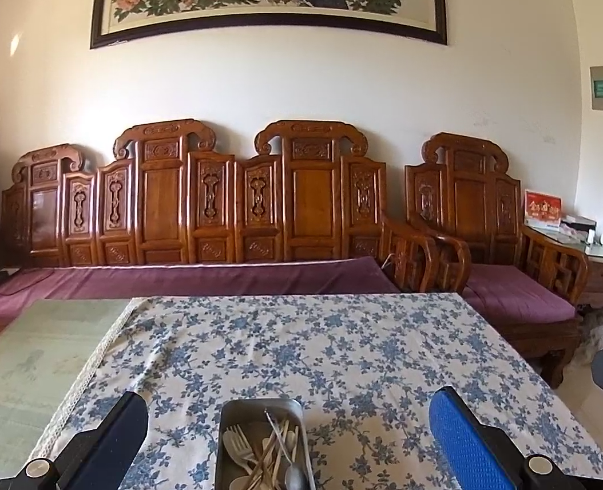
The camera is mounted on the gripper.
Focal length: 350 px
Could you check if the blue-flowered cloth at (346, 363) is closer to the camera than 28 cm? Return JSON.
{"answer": false}
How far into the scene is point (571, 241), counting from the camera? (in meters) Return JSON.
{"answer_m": 1.425}
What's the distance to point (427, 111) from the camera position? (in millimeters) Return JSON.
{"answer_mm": 1625}
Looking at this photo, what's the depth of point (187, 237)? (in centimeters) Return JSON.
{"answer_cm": 158.1}
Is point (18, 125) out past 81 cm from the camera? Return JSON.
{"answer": true}
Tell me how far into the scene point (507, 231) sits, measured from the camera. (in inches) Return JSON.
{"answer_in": 65.8}
